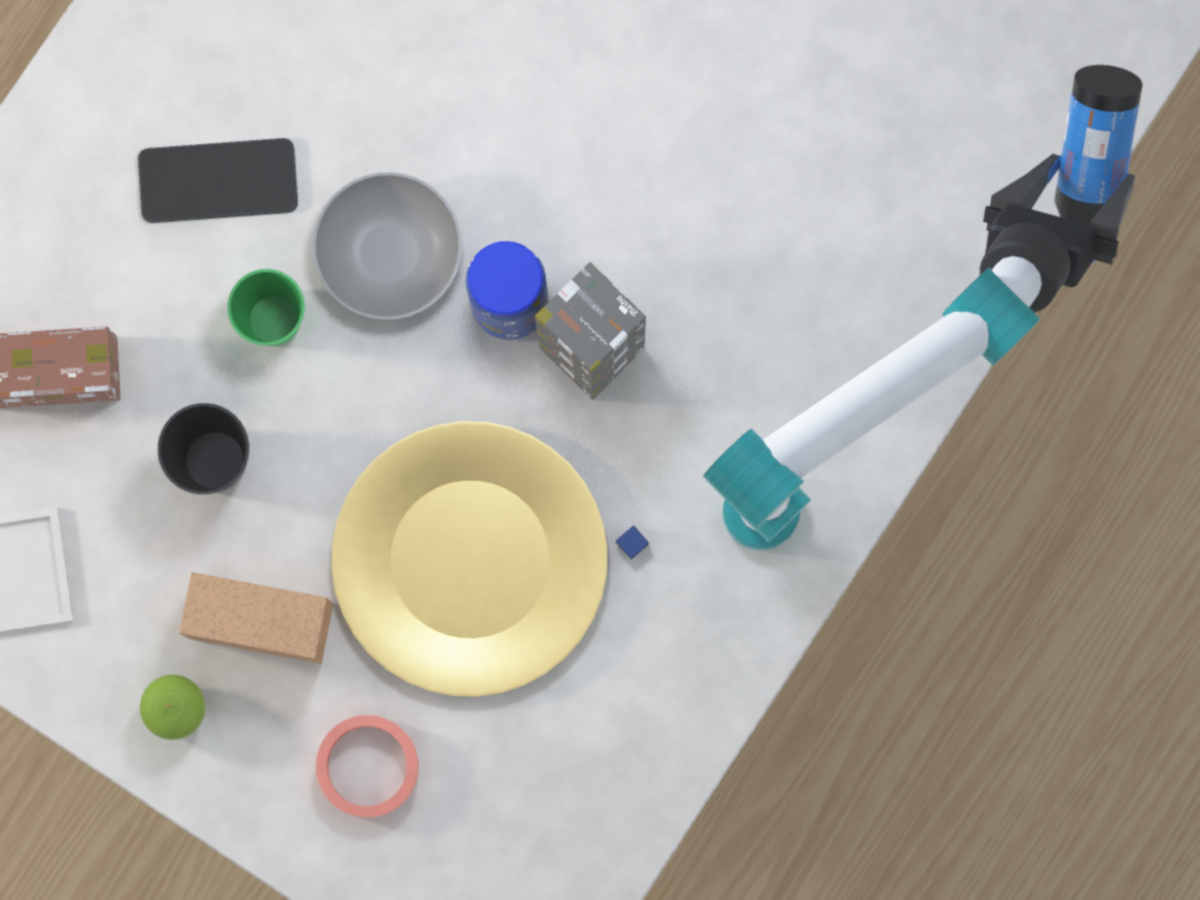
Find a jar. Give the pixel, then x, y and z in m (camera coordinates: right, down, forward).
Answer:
[506,289], at (-0.087, -0.149, 3.460)

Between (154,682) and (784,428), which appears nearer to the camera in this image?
(784,428)

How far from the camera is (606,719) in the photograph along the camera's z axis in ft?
11.703

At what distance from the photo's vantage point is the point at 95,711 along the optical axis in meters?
3.570

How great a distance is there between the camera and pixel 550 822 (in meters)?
3.556

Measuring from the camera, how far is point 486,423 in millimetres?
3582

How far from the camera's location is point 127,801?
14.580 ft

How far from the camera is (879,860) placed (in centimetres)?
443.2

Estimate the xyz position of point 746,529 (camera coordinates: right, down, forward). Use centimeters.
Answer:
(13.9, 7.6, 355.2)

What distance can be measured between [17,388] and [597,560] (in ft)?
1.882

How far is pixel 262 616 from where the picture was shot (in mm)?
3496

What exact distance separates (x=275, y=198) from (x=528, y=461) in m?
0.355

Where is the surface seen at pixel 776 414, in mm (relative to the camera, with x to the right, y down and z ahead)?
(170, -34, 3599)

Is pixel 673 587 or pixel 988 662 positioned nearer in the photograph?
pixel 673 587

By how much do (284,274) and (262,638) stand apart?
0.345m

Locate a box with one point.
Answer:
[591,330]

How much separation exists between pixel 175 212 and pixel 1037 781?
1.392 meters

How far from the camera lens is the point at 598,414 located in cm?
360.0
